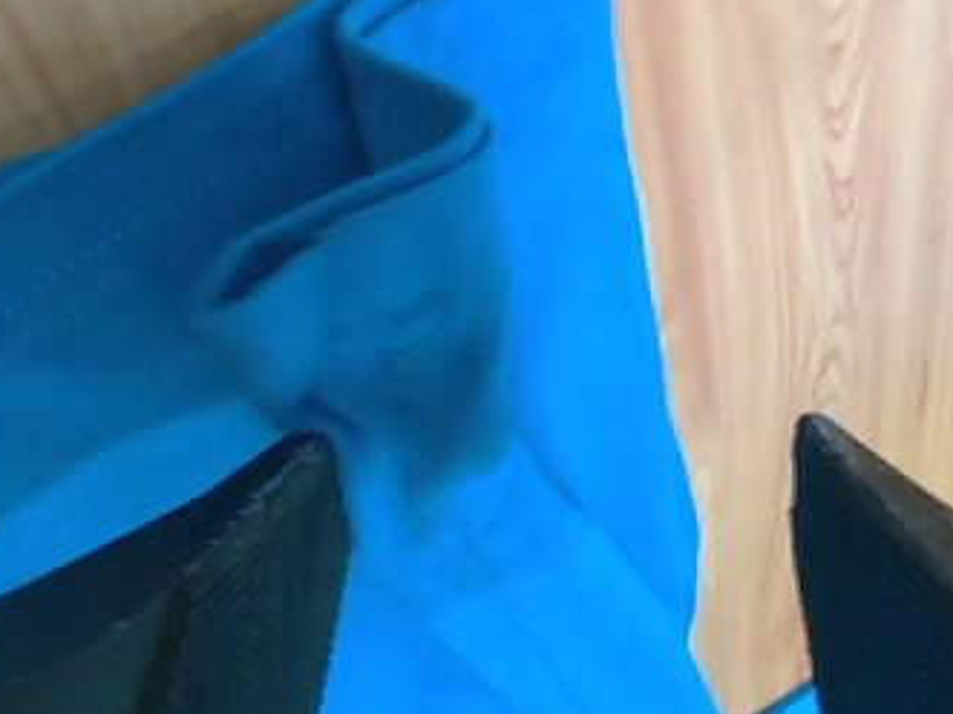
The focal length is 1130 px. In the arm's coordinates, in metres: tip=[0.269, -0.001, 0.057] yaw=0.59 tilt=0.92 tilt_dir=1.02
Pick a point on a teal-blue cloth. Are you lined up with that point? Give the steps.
Teal-blue cloth: at (364, 234)
Going straight down, the gripper lands at: (449, 389)
Offset right in the picture ≈ -0.012 m
Offset up in the picture ≈ 0.029 m
Picture right, in the arm's axes = (cos(yaw), sin(yaw)) = (cos(0.59), sin(0.59)) = (0.831, 0.556)
Picture up, in the arm's axes = (-sin(yaw), cos(yaw)) = (-0.556, 0.831)
Move = offset right · picture right + offset up · picture up = -0.012 · (0.831, 0.556) + 0.029 · (-0.556, 0.831) = (-0.026, 0.017) m
Goal = tip + move = (0.269, -0.001) + (-0.026, 0.017) = (0.243, 0.016) m
Length of the move = √((-0.026)² + 0.017²) = 0.031 m
Lined up (within 0.02 m)? 0.031 ≥ 0.02, so no
